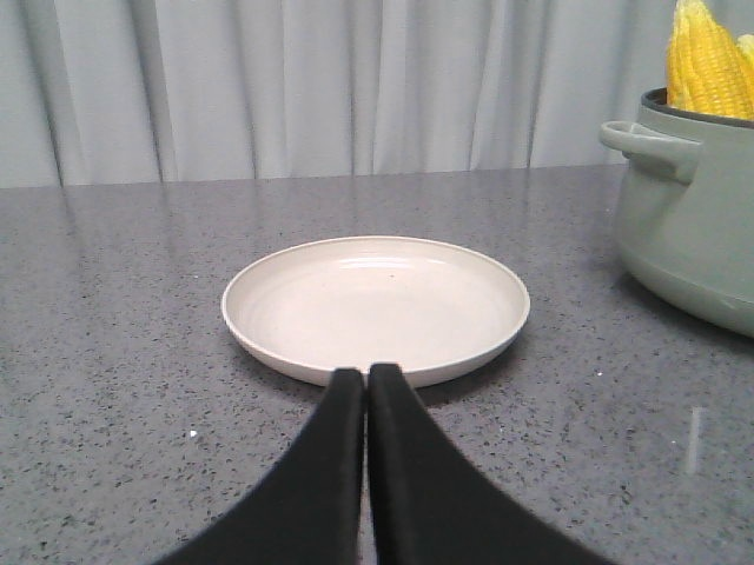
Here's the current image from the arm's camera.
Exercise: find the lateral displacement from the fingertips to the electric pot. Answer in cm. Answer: right 20cm
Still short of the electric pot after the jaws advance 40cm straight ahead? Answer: no
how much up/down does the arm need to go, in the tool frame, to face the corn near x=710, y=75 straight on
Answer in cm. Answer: up 4cm
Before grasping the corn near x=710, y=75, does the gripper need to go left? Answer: no
